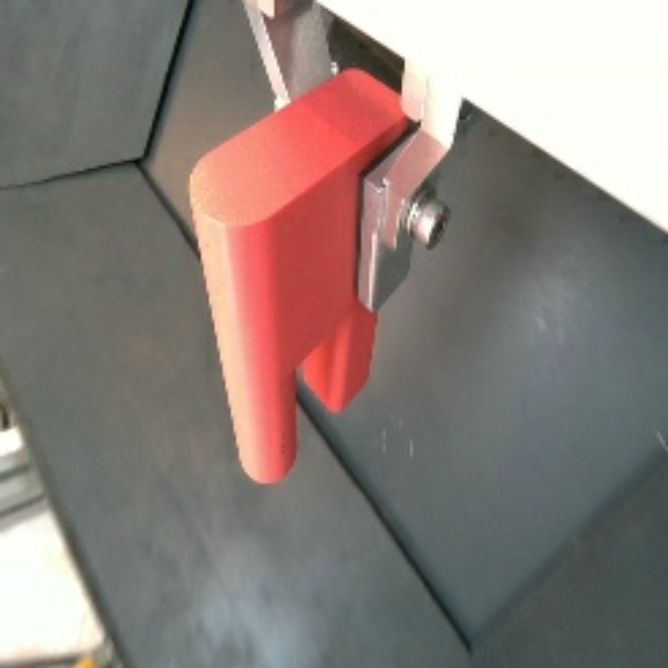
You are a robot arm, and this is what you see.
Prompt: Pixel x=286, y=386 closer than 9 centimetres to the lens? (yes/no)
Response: No.

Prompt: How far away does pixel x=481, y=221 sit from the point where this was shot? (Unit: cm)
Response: 30.2 centimetres.

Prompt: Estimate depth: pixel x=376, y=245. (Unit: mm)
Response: 121 millimetres.

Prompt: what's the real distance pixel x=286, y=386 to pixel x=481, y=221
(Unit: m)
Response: 0.213 metres.

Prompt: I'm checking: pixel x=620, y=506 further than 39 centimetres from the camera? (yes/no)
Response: No.

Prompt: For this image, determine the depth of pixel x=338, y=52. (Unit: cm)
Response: 34.3 centimetres.

